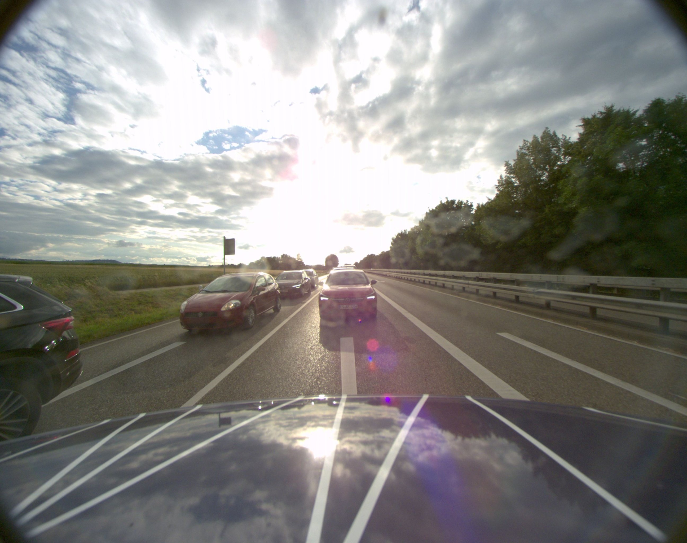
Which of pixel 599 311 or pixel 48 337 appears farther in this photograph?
pixel 599 311

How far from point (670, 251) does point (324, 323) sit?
19380mm

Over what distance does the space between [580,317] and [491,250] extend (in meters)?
22.7

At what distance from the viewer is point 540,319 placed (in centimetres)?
671

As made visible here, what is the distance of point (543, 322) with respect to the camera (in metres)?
6.58

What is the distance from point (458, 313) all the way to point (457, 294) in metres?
4.25

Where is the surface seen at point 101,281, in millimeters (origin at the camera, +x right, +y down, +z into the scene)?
(-15370, 494, 15233)

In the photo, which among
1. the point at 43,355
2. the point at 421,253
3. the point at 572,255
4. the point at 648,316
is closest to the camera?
the point at 43,355

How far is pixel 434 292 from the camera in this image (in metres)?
14.5

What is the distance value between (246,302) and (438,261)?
161 feet

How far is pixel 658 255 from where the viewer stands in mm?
13611

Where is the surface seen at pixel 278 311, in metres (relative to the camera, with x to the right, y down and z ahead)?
(-2.39, 1.34, 8.76)

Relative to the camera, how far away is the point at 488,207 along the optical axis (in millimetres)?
25511

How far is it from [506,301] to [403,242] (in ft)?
210

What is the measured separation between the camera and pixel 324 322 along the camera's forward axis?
23.1 ft

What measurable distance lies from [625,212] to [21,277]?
116ft

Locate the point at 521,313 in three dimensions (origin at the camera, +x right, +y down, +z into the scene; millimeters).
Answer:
(5548, 1225, 7577)

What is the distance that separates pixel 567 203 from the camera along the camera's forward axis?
16.4 m

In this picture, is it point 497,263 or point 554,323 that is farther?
point 497,263

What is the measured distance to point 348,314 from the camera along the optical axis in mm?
6472

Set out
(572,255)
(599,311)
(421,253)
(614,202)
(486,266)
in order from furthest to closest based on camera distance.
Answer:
(421,253), (486,266), (572,255), (614,202), (599,311)

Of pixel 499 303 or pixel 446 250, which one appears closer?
pixel 499 303

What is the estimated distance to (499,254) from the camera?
29297 millimetres
